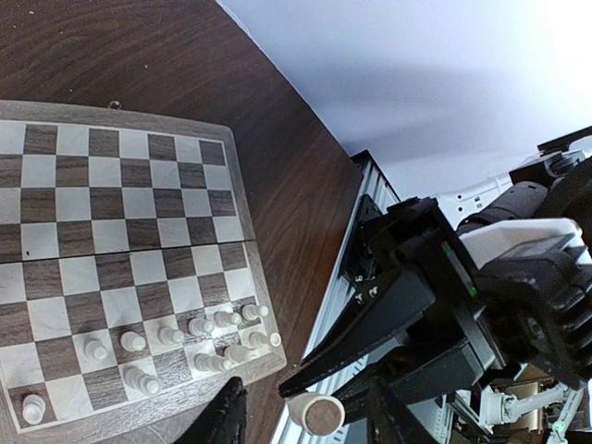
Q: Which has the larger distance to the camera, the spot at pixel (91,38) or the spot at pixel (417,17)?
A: That would be the spot at pixel (417,17).
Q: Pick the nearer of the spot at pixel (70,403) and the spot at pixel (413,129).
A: The spot at pixel (70,403) is in front.
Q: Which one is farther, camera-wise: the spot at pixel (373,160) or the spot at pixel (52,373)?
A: That would be the spot at pixel (373,160).
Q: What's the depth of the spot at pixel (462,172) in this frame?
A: Close to 62.3 centimetres.
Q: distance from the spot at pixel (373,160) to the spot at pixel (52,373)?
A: Roughly 67.5 centimetres in a straight line.
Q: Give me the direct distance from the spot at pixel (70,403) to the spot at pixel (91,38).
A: Looks like 37.9 centimetres.
